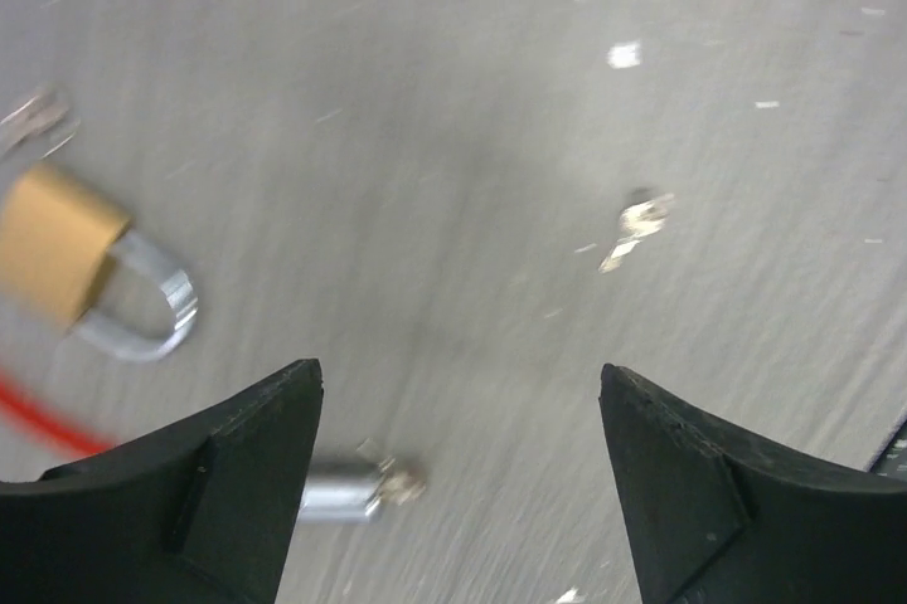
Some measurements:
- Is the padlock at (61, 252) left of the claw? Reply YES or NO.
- YES
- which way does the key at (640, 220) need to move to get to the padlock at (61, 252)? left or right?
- Left
